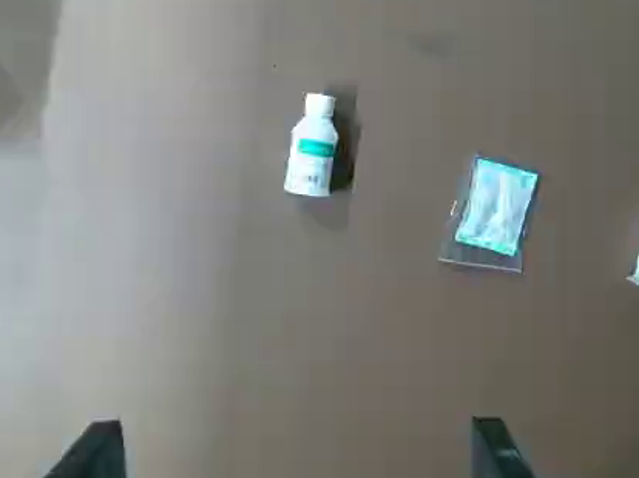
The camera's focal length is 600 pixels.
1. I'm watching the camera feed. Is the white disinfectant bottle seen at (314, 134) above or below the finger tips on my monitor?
above
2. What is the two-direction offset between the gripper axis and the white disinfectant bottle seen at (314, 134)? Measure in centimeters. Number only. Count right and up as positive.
-1.4, 8.3
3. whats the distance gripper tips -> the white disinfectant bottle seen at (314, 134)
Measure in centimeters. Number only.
44.2
